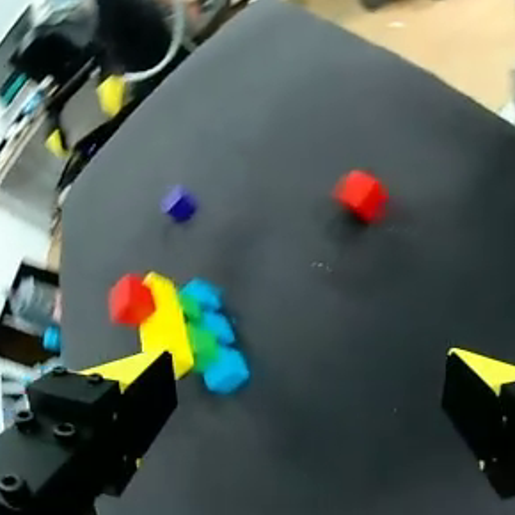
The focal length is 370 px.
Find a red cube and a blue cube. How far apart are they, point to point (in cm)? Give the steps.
Red cube: pixel (363, 192), depth ≈ 32.1 cm
Blue cube: pixel (228, 373), depth ≈ 30.9 cm
Offset in the image plane ≈ 20.0 cm
Depth offset = 32.1 - 30.9 = 1.2 cm
Total distance = √(offset in the image plane² + depth offset²) = √(20.0² + 1.2²) = 20.0 cm
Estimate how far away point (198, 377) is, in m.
0.356
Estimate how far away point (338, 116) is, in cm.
42.7
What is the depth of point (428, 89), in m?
0.378
